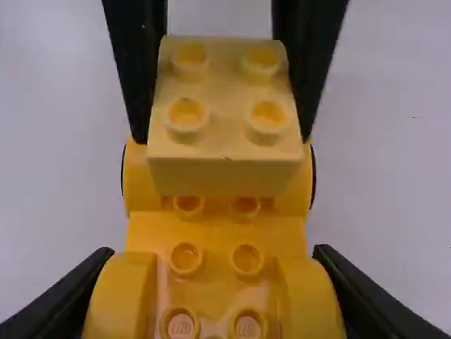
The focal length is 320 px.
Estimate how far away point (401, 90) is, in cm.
15.9
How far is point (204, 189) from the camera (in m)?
0.077
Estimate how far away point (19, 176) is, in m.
0.126
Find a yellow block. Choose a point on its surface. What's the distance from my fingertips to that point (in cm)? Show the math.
Where the fingertips would meet: pixel (217, 264), depth ≈ 9.5 cm
Yellow block: pixel (225, 132), depth ≈ 6.8 cm
Ahead = object depth - fingertip depth = 6.8 - 9.5 = -2.7 cm
Right of the fingertips ≈ 0.2 cm
Down from the fingertips ≈ -3.8 cm
Total distance = √(ahead² + right² + down²) = √((-2.7)² + 0.2² + (-3.8)²) = 4.7 cm
